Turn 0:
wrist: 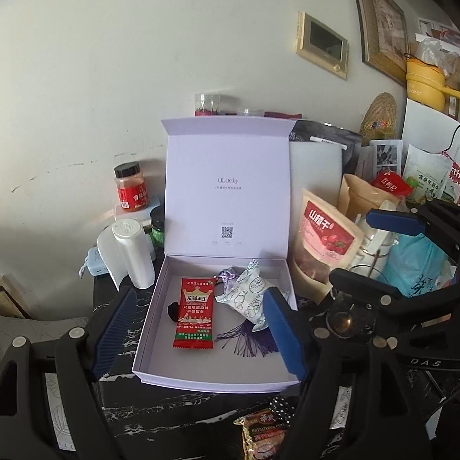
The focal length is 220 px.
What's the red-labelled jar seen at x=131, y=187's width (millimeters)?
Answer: About 67 millimeters.
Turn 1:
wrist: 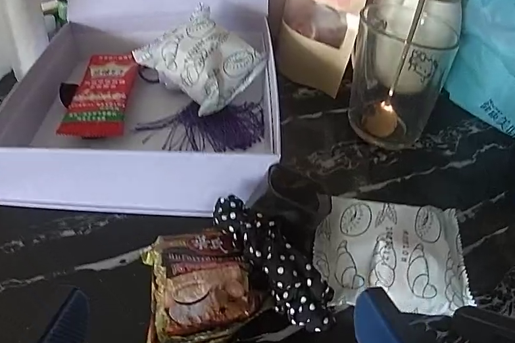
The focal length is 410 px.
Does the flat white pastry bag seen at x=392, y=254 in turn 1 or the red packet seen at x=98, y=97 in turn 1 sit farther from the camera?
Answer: The red packet, by depth.
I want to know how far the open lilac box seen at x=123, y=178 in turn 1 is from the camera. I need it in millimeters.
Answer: The depth is 276 millimeters.
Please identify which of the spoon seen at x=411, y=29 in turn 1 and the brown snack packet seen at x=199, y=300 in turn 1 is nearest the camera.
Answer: The brown snack packet is closer to the camera.
